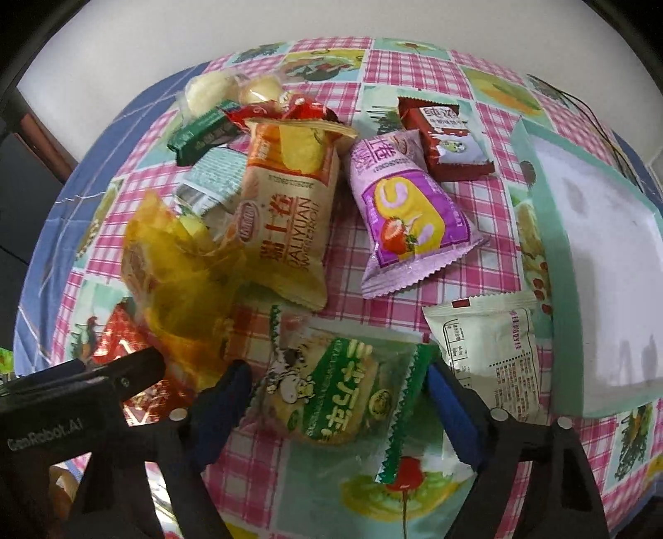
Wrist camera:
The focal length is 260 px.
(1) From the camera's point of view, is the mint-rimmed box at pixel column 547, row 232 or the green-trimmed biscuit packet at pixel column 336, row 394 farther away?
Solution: The mint-rimmed box is further.
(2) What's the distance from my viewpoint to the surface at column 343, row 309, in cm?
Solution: It's about 13.2 centimetres away.
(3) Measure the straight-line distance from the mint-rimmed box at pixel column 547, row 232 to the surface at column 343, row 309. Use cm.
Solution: Looks like 14.7 centimetres.
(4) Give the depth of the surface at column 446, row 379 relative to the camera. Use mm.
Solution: It's 91 millimetres away.
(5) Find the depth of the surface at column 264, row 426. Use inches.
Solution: Its depth is about 4.3 inches.
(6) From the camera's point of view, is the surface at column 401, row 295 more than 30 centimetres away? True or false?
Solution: false
